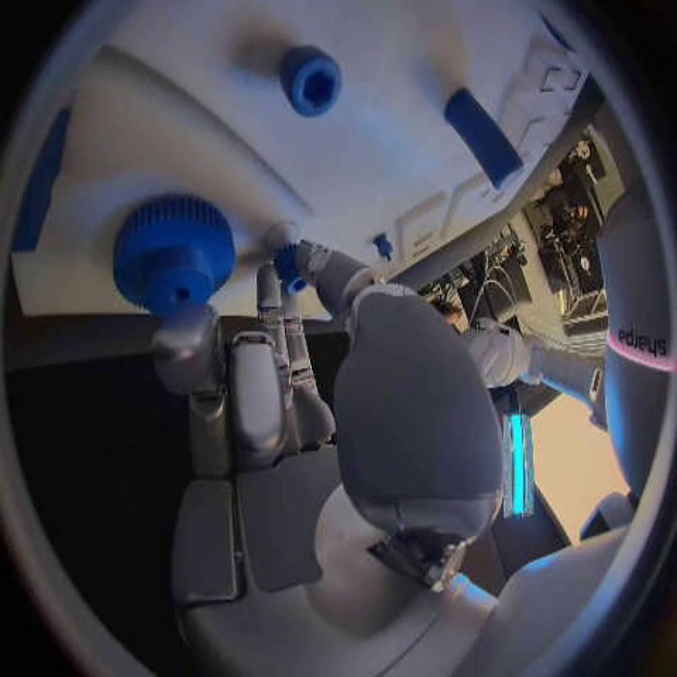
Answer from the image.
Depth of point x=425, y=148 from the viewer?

The camera is 0.081 m from point x=425, y=148.

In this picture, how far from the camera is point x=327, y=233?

About 0.131 m.

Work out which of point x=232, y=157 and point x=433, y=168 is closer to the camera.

Point x=232, y=157, by the look of it.

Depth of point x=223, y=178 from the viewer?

Roughly 0.061 m from the viewpoint.

